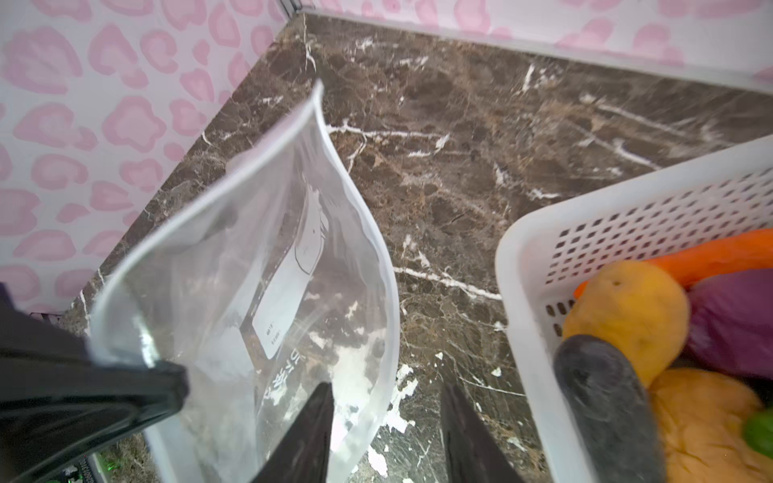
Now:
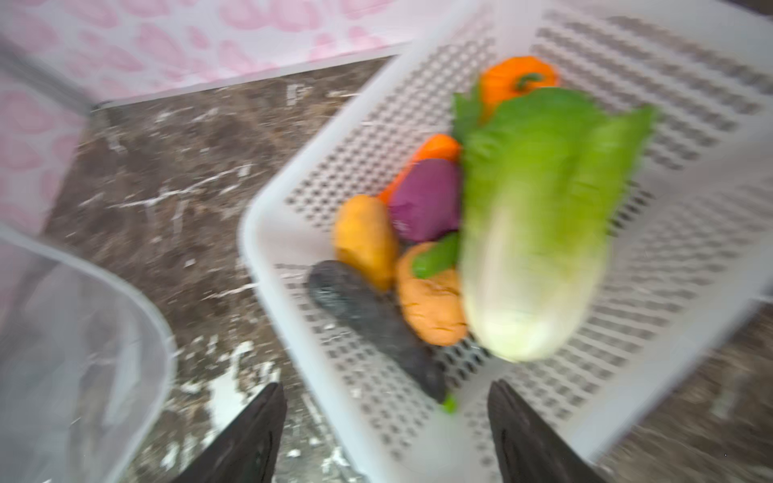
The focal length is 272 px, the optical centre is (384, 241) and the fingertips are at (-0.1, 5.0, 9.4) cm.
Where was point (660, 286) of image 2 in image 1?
out of view
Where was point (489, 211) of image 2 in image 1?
out of view
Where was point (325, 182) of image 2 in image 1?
[607, 228]
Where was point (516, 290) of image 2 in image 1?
out of view
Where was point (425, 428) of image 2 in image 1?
out of view
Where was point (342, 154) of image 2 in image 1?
[644, 211]
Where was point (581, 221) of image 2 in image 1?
out of view
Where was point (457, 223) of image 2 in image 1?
out of view
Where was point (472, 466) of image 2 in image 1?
out of view
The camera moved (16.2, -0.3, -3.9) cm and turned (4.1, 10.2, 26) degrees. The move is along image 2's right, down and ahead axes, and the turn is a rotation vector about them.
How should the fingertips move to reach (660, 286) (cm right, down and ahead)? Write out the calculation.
Match in image 1: out of view, so can't triangulate
Depth by eye ≈ 17.5 cm
Right of the camera ≈ 17.8 cm
Down from the camera ≈ 2.7 cm
Offset = (right, down, depth) - fingertips = (17.8, 2.7, 17.5) - (-0.1, 5.0, 9.4) = (17.9, -2.3, 8.1) cm
Is that point where the fingertips would close? no
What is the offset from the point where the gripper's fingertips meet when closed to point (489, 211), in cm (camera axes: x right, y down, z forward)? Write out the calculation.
Match in image 1: out of view, so can't triangulate
Depth by eye ≈ 19.3 cm
Right of the camera = (x - centre x) × depth / focal length = (489 - 384) × 19.3 / 272 = 7.5 cm
Down from the camera = (y - centre y) × depth / focal length = (211 - 241) × 19.3 / 272 = -2.1 cm
Offset = (right, down, depth) - fingertips = (7.5, -2.1, 19.3) - (-0.1, 5.0, 9.4) = (7.6, -7.1, 9.9) cm
Is that point where the fingertips would close? no
